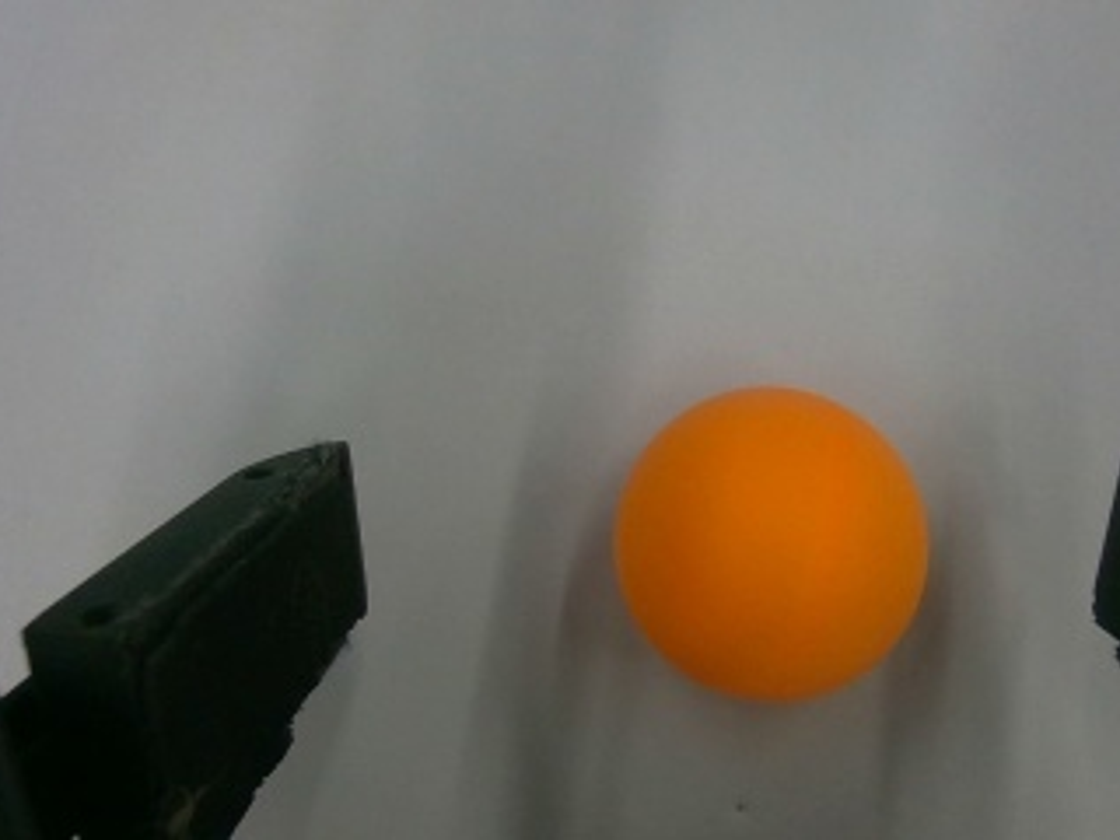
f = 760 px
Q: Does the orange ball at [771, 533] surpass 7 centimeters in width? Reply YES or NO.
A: NO
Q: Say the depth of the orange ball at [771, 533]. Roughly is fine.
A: 9 centimeters
